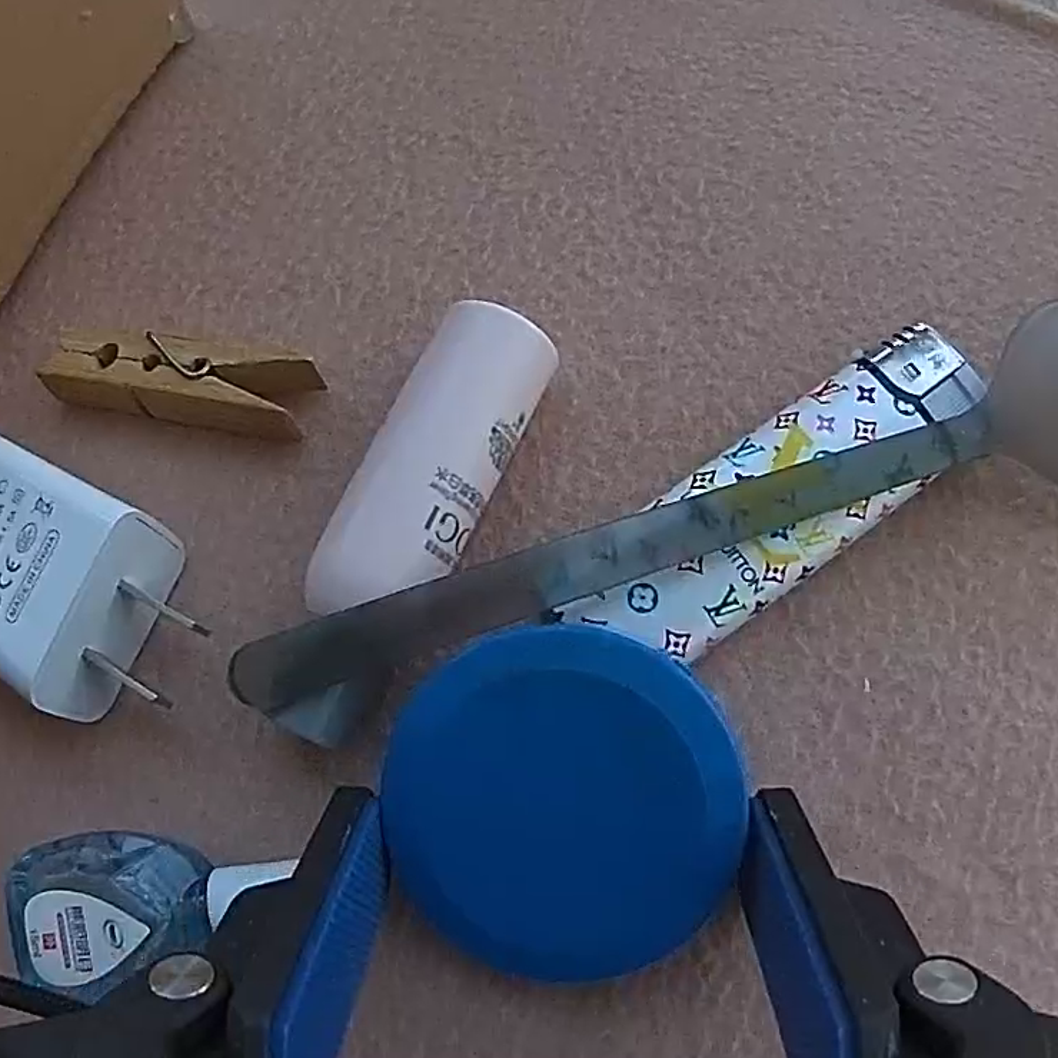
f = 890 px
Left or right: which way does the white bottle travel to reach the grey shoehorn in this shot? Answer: Right
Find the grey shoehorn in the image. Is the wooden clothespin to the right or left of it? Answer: Left
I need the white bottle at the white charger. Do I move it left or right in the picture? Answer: Left
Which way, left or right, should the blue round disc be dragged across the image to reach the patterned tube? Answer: Right
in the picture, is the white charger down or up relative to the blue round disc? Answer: Up
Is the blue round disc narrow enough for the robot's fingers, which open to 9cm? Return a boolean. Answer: True
